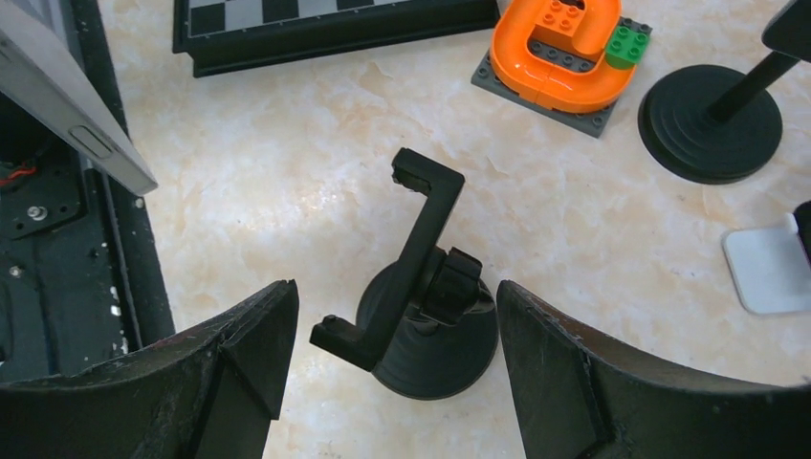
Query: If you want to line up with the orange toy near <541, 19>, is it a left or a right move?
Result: Right
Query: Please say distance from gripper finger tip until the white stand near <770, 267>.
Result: 33.7 cm
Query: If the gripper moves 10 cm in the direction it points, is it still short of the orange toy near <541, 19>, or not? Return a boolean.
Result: True
